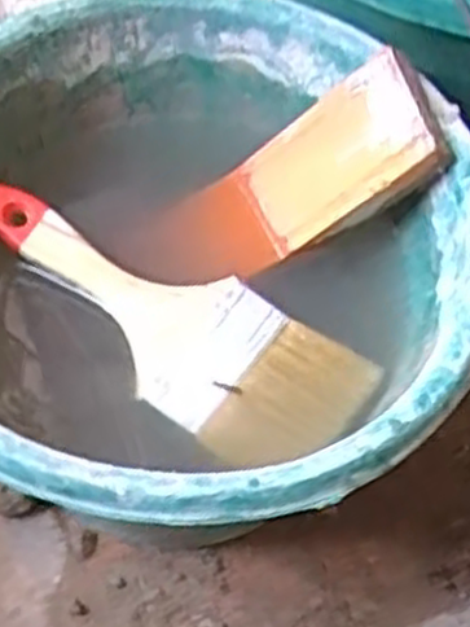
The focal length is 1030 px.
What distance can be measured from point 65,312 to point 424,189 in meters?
0.17

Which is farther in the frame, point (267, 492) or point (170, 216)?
point (170, 216)

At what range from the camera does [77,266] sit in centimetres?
47.4

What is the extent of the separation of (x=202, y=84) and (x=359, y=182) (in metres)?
0.11

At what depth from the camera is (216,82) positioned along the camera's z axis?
530 mm

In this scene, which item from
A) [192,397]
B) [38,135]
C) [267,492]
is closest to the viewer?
[267,492]

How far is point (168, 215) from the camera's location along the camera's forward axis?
54.0cm

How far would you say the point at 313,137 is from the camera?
0.49 meters

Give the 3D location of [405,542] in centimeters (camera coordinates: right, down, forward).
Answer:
(9.1, 12.1, 53.4)

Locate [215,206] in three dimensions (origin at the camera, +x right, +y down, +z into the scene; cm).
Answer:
(-1.0, -5.4, 53.2)

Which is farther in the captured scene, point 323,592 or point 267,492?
point 323,592

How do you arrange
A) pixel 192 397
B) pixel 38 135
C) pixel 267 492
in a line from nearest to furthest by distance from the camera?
pixel 267 492 → pixel 192 397 → pixel 38 135

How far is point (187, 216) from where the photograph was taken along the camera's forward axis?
536mm

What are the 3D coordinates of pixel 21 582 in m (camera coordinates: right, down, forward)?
(-0.109, 0.136, 0.511)

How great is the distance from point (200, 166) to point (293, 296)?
0.10 meters

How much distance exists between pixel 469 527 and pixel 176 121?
0.861 ft

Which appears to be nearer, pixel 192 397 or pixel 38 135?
pixel 192 397

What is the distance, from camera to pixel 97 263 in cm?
47.7

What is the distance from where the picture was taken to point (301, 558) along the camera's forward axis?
0.53 meters

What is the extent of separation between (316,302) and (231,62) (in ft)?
0.42

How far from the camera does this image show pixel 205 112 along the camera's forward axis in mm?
543

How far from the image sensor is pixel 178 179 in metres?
0.56

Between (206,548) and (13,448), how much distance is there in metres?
0.19
